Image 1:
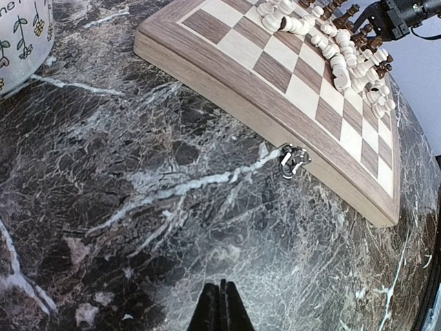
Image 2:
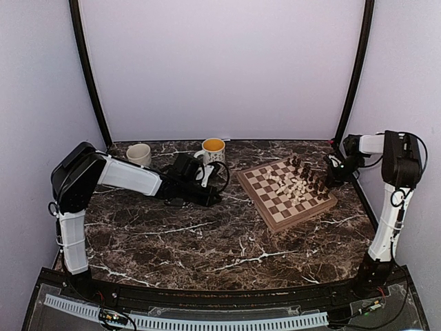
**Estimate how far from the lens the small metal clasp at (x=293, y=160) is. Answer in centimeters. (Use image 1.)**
around 17.2cm

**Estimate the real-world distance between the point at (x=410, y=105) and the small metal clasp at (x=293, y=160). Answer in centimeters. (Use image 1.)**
around 46.1cm

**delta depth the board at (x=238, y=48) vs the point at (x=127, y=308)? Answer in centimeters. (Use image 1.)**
around 5.6cm

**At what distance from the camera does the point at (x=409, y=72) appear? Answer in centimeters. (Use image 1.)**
around 39.6cm

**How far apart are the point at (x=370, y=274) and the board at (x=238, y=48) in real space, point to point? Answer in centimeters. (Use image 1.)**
around 23.9cm

